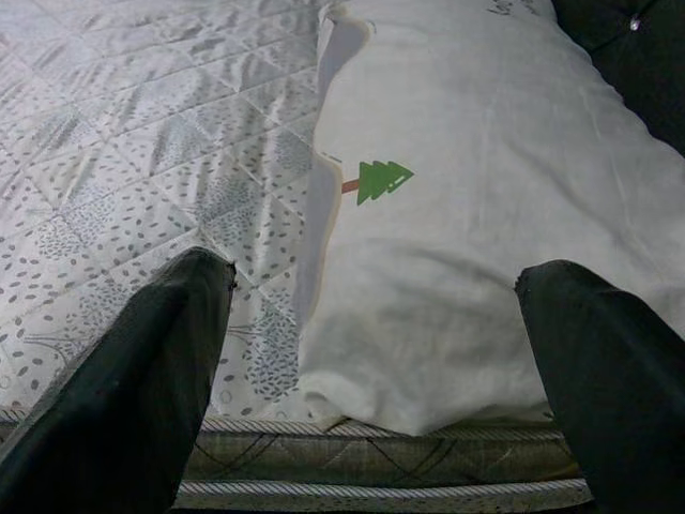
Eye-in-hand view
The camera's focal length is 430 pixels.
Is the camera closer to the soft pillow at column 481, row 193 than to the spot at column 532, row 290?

No.

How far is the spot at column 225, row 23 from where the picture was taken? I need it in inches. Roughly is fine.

31 in.

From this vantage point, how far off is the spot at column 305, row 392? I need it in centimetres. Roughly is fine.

35 cm.

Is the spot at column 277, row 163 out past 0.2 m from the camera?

Yes.

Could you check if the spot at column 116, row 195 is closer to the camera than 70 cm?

Yes.

